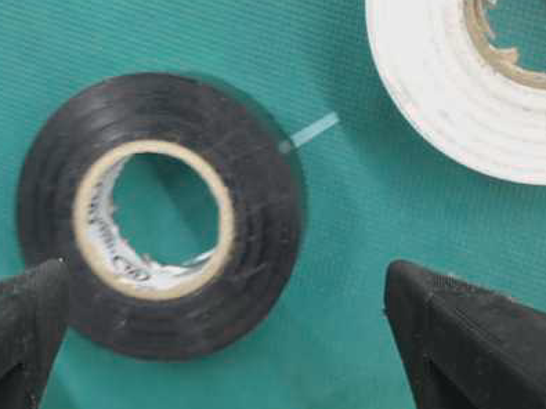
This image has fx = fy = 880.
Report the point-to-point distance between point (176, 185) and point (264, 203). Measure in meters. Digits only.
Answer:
0.03
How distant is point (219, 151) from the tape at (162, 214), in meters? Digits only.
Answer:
0.03
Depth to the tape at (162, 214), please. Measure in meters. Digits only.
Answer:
0.22
